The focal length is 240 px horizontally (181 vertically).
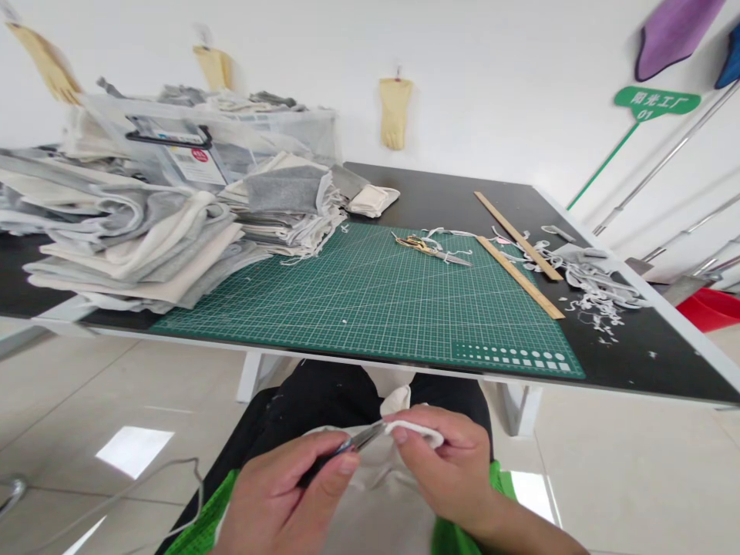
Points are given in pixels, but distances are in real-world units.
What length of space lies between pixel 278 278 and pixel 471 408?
0.48 m

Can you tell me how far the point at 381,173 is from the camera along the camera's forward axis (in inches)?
49.95

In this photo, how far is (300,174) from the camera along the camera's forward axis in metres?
0.48

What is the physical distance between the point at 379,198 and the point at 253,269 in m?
0.44

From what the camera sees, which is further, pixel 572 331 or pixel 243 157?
pixel 243 157

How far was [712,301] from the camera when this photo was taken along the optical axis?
3.930ft

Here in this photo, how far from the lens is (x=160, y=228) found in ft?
1.30

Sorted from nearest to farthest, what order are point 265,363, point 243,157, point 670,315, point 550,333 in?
point 550,333 < point 670,315 < point 243,157 < point 265,363

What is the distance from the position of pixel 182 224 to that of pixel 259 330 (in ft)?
0.80

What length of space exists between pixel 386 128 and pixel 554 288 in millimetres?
1144

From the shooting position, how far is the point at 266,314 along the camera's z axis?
40.2cm

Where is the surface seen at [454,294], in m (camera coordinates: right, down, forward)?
(0.162, 0.044, 0.429)

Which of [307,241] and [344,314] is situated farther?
[307,241]

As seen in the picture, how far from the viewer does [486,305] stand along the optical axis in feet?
1.33

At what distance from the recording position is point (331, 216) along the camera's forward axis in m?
0.65

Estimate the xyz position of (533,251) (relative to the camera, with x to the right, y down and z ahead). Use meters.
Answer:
(0.432, -0.091, 0.559)

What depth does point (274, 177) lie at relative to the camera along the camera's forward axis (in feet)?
1.50

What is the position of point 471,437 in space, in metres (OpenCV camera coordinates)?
(0.078, 0.165, 0.173)

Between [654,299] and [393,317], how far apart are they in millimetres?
579

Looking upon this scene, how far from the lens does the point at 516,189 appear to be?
1021 millimetres

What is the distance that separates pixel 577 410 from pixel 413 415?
42.29 inches

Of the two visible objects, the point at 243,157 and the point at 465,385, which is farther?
the point at 243,157

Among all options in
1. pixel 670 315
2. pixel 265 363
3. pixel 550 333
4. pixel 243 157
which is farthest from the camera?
pixel 265 363
